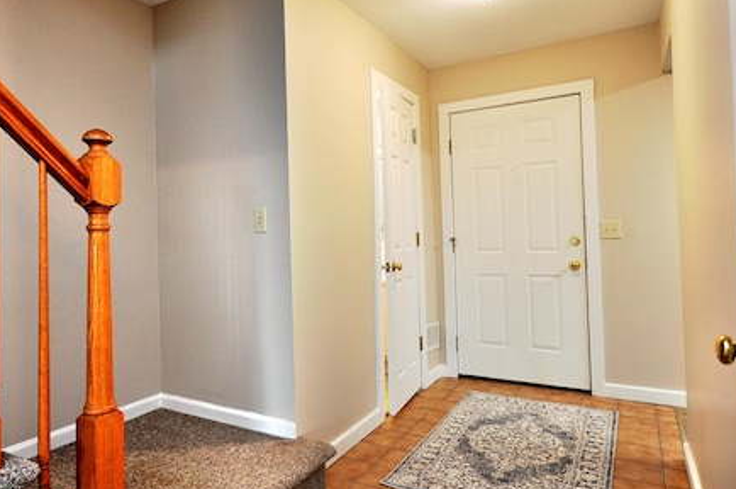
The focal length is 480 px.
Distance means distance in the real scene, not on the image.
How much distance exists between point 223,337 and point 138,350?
506mm

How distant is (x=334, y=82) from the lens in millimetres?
2450

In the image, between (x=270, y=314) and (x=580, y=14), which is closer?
(x=270, y=314)

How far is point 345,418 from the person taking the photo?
8.25 ft

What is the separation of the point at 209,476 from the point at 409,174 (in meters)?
2.18

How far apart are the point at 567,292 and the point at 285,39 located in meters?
2.43

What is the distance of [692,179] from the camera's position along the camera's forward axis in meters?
1.80

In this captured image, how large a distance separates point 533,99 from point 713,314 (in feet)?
7.06

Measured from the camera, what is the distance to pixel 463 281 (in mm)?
3623

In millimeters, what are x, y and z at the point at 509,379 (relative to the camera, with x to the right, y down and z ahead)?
(1001, 954, 3503)

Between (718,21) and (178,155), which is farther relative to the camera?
(178,155)

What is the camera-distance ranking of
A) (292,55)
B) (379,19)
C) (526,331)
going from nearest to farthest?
(292,55) < (379,19) < (526,331)

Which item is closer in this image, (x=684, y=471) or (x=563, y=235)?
(x=684, y=471)

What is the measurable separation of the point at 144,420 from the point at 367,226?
1.53 metres

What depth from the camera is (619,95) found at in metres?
3.07

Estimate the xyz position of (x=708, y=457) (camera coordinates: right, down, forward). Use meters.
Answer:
(1.16, 0.73, 1.73)

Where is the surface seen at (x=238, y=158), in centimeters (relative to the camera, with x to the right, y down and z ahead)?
(-64, -42, 227)

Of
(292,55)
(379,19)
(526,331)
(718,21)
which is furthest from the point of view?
(526,331)

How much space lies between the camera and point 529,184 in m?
3.36

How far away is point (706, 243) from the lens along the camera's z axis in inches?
62.7

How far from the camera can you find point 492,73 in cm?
344

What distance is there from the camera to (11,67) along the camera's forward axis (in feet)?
6.42

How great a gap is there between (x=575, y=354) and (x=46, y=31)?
3548mm
